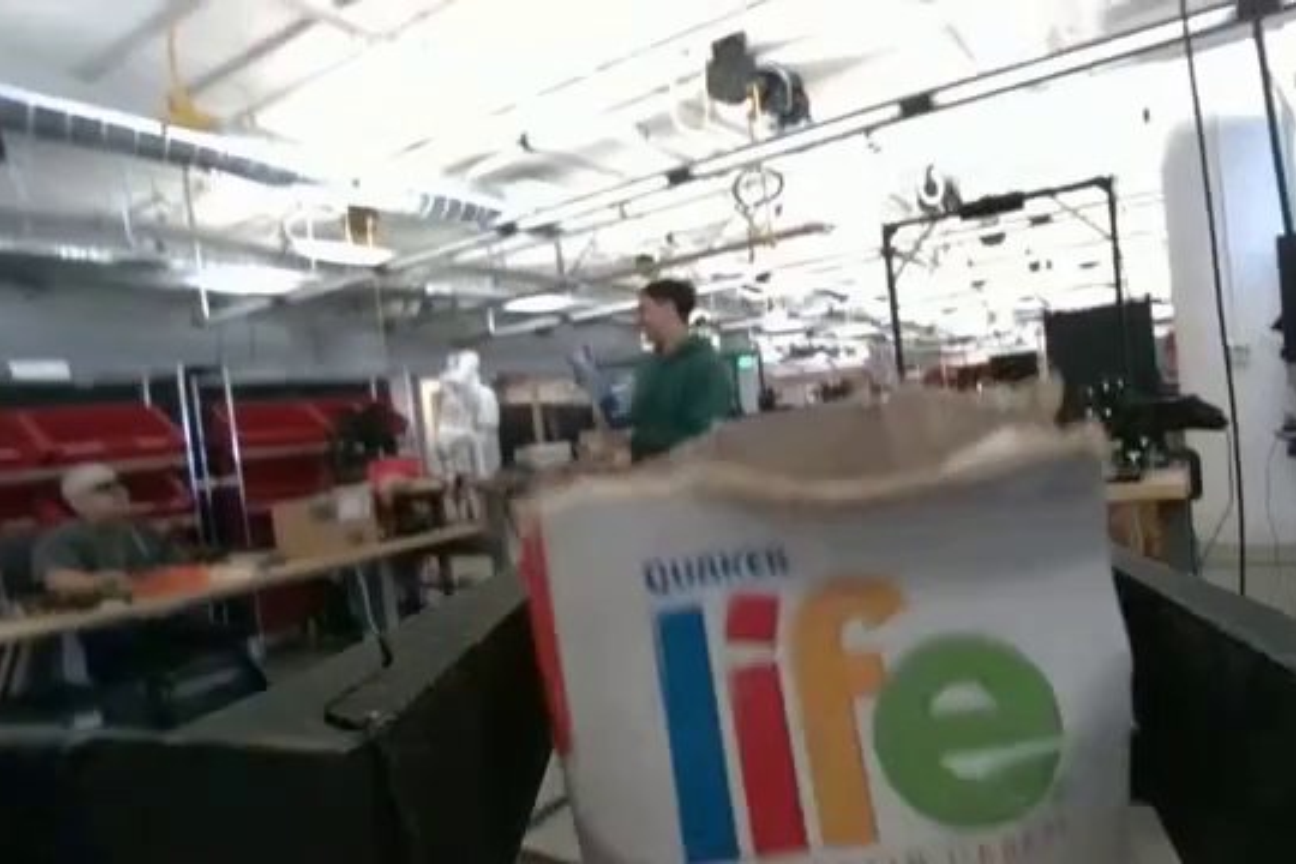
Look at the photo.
With the gripper opened to 1.9 feet, will the box @ (322, 524) fit between the fingers?
(A) No (B) Yes
=> B
